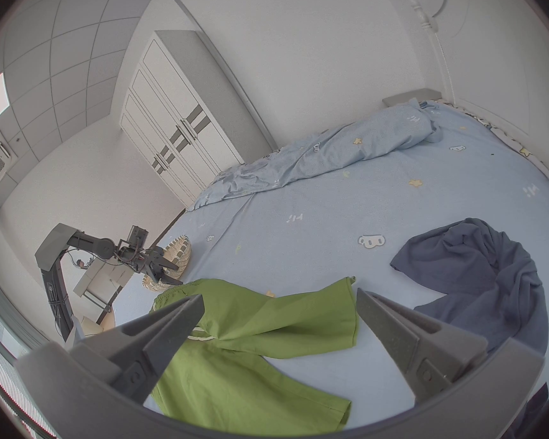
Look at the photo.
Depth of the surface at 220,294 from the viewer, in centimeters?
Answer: 29.5
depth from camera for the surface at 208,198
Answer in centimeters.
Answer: 108.1
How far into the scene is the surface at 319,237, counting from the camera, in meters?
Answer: 0.372
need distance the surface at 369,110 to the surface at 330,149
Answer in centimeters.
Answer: 101.4
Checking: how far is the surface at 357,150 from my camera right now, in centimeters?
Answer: 49.8
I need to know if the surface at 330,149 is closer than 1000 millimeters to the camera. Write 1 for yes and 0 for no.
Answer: 1
